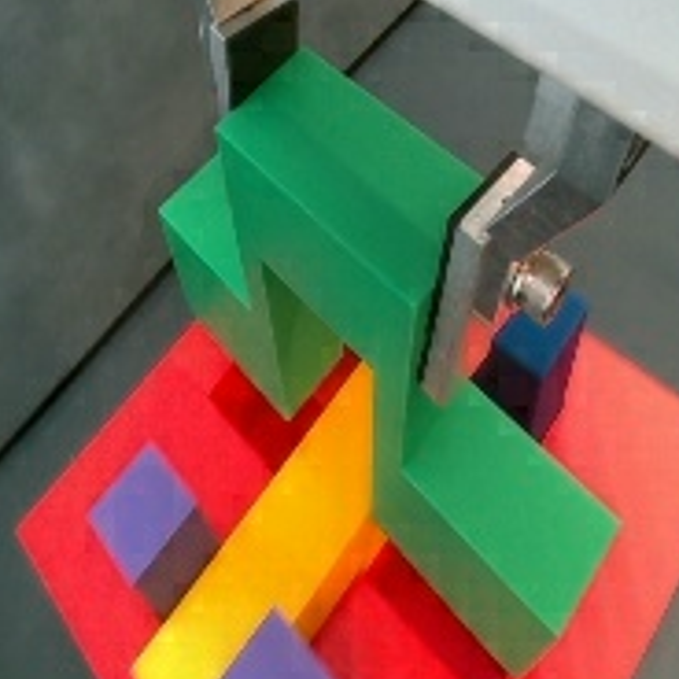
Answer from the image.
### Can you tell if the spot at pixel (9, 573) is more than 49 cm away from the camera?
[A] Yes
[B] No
[B]

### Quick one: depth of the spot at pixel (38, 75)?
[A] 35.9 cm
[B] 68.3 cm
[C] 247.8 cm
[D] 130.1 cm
[A]

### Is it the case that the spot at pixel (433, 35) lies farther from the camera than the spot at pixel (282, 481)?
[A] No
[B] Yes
[B]

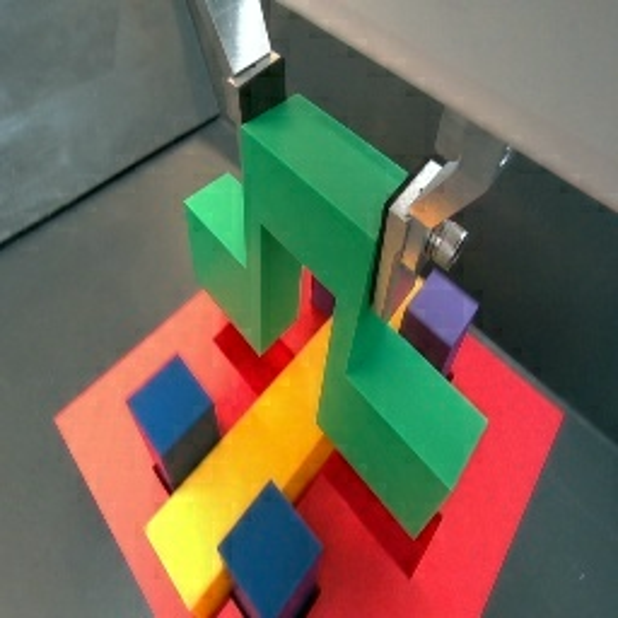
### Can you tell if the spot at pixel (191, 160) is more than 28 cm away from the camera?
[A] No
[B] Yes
[B]

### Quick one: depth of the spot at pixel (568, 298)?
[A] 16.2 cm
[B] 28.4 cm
[B]

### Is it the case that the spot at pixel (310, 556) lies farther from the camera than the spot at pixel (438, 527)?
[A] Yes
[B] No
[B]

